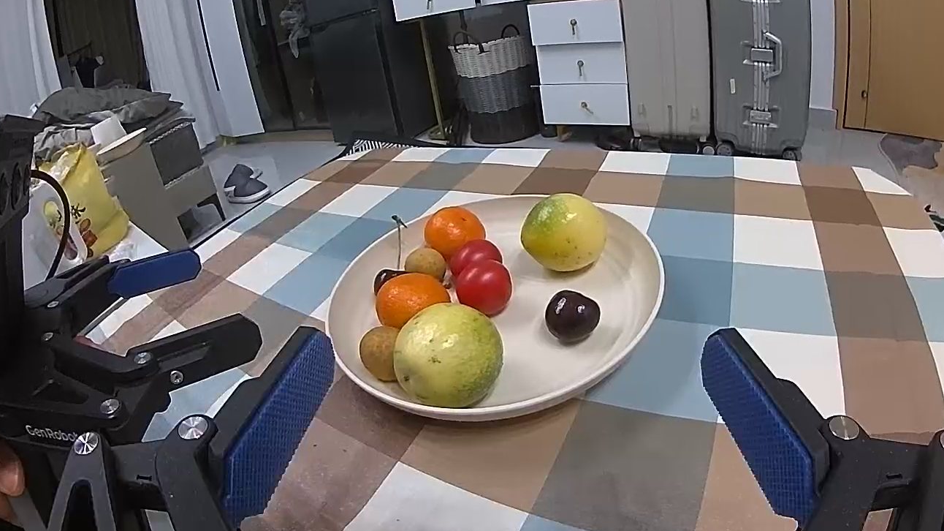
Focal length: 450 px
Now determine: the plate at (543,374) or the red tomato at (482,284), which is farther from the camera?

The red tomato

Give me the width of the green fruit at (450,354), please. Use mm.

~53 mm

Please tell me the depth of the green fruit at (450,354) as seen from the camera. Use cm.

~20.0 cm

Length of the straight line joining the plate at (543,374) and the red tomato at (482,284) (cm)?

~6.9 cm

